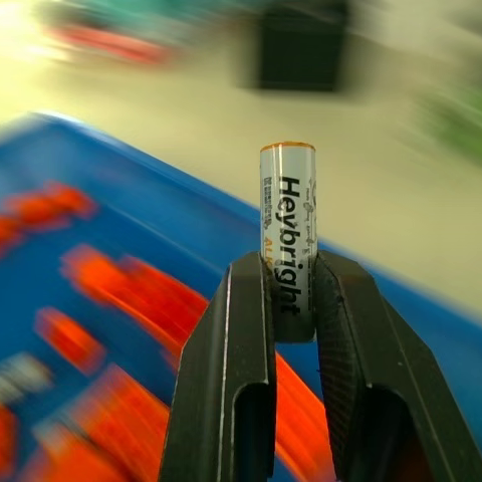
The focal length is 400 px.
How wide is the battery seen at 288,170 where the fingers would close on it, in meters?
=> Roughly 0.012 meters.
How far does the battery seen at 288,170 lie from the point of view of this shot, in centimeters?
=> Roughly 9.0 centimeters.
